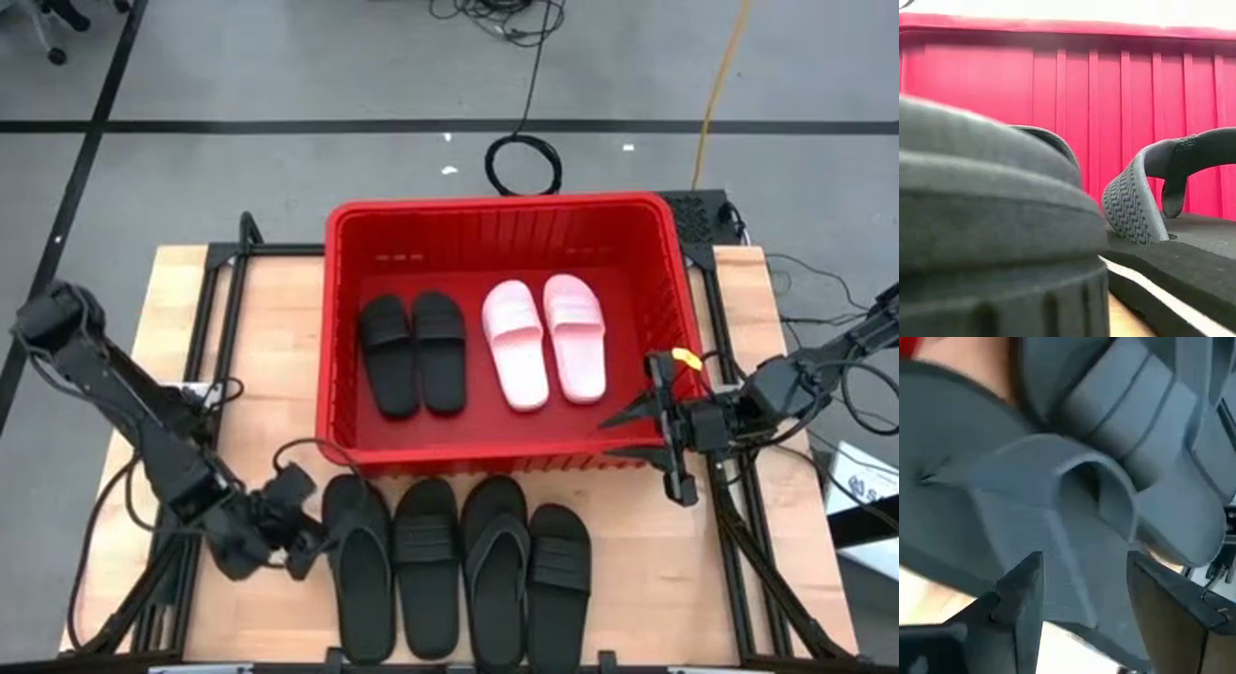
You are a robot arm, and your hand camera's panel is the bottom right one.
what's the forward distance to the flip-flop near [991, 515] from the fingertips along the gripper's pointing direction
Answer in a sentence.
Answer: The along-axis distance from the fingertips to the flip-flop near [991, 515] works out to 1.1 inches.
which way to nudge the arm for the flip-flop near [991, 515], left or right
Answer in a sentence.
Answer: The flip-flop near [991, 515] is positioned to the gripper's left.
